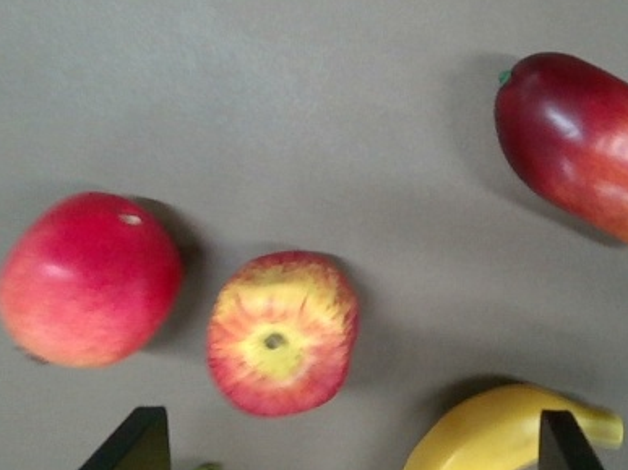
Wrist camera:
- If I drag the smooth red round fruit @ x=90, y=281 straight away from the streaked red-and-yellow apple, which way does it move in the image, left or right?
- Left
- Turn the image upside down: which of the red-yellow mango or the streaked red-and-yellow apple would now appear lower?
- The red-yellow mango
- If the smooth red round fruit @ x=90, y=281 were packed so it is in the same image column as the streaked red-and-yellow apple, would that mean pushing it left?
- No
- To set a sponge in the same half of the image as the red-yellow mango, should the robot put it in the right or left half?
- Right
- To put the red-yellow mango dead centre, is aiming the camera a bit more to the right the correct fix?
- Yes
